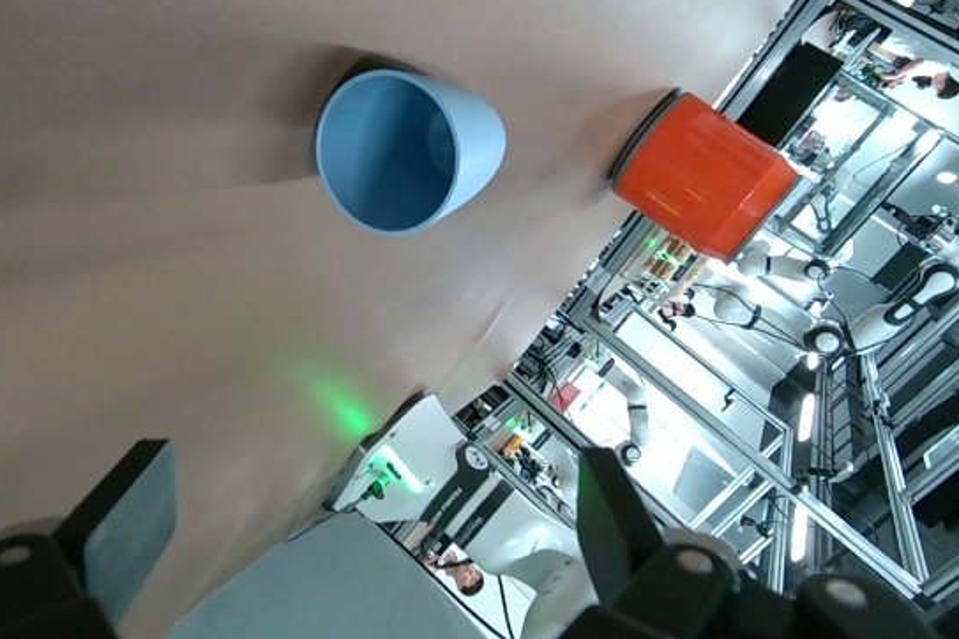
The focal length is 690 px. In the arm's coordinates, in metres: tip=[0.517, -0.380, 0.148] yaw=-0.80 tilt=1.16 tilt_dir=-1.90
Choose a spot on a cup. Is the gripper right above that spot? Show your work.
Cup: pixel (407, 150)
Spot straight below the gripper: (36, 130)
Offset right in the picture ≈ 0.153 m
Offset up in the picture ≈ -0.151 m
Picture right, in the arm's axes = (cos(yaw), sin(yaw)) = (cos(-0.80), sin(-0.80)) = (0.697, -0.717)
Picture up, in the arm's axes = (-sin(yaw), cos(yaw)) = (0.717, 0.697)
Move = offset right × picture right + offset up × picture up = 0.153 × (0.697, -0.717) + (-0.151) × (0.717, 0.697) = (-0.002, -0.215) m
New position = tip + move = (0.517, -0.380) + (-0.002, -0.215) = (0.515, -0.595) m
Length of the move = √((-0.002)² + (-0.215)²) = 0.215 m
Lined up (within 0.02 m)? 0.215 ≥ 0.02, so no
